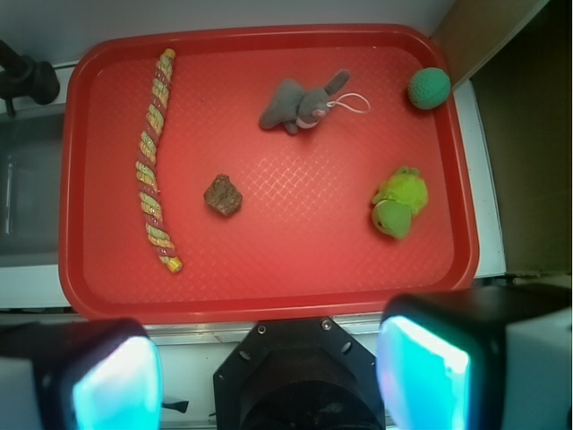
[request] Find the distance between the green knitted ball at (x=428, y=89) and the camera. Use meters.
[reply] 0.290 meters
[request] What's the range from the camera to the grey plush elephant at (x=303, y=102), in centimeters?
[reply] 27.1 centimeters
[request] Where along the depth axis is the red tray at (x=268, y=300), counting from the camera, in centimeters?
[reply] 27.6 centimeters
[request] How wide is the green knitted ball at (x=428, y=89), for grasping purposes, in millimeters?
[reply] 42 millimeters
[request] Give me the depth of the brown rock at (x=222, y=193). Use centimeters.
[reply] 26.8 centimeters
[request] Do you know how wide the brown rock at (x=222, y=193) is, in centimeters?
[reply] 3.4 centimeters
